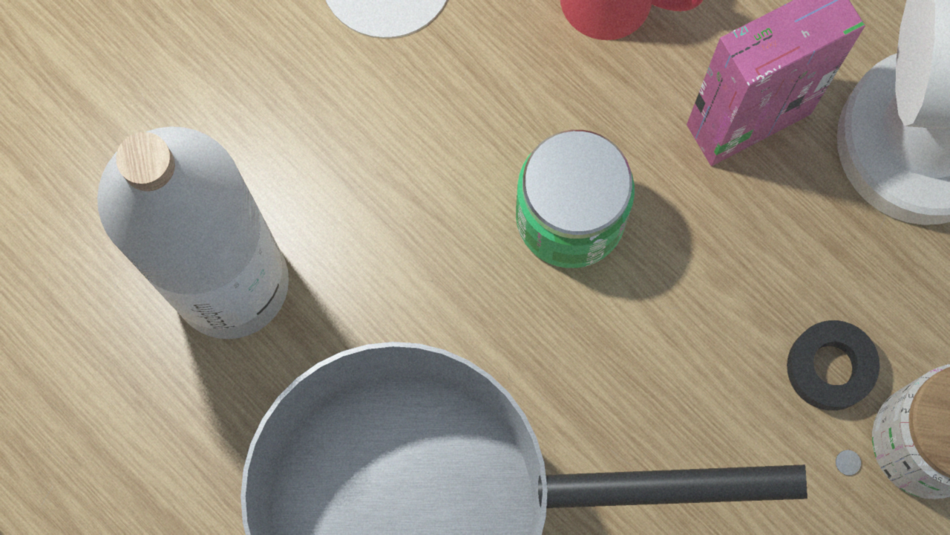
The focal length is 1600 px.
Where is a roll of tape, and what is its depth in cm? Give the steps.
Location: (851, 347)
Edge pixels: (801, 397), (865, 333)
Size in the image = √((865 - 801)² + (397 - 333)²) = 91 px
Actual size ≈ 6.7 cm
Depth = focal length × actual size / size in the image = 1600 × 6.7 / 91 = 117.8 cm
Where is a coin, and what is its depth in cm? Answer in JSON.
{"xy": [847, 462], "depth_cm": 115.8}
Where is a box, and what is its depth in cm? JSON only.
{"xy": [771, 73], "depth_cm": 103.7}
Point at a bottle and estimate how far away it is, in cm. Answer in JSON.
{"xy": [194, 230], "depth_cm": 94.1}
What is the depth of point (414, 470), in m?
1.16
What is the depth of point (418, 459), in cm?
115.8
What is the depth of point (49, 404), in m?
1.17
